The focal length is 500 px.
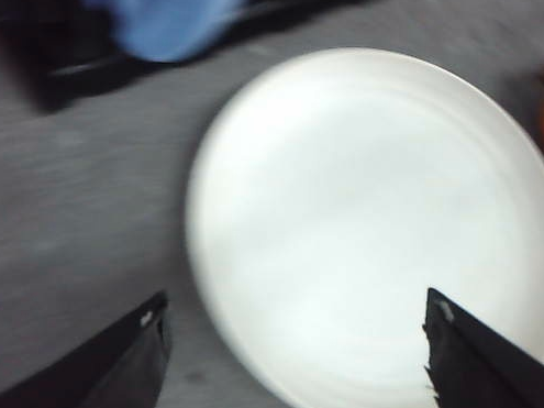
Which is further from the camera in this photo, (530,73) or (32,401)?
(530,73)

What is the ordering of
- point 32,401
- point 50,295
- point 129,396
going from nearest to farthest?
1. point 32,401
2. point 129,396
3. point 50,295

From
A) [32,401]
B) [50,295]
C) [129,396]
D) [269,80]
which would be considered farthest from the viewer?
[269,80]

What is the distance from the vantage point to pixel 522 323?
0.273 meters

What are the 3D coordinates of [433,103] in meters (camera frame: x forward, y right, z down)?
(0.301, 0.099, -0.062)

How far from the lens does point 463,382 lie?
0.332ft

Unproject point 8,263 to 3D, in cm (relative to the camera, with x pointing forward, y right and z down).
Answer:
(25.7, -13.0, 2.9)

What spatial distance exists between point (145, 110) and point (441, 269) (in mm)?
192

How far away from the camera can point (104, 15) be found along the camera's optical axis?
0.257 meters

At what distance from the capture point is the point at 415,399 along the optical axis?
10.09 inches

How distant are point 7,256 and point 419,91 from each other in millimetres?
244

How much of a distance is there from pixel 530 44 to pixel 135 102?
269 mm

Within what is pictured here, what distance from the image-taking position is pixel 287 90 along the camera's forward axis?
0.284m

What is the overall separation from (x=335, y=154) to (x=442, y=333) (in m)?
0.191

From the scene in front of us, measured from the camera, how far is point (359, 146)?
296mm

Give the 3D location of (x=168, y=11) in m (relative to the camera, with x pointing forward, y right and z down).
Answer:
(0.261, -0.054, -0.100)

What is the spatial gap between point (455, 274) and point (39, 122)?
0.806 ft

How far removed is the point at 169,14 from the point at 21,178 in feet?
0.378

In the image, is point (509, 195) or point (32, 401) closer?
point (32, 401)

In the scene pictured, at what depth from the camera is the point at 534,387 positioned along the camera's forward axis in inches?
3.25

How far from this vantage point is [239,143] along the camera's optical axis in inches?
10.73

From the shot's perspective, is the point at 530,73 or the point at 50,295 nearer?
the point at 50,295

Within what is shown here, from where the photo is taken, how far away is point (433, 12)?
1.101 ft
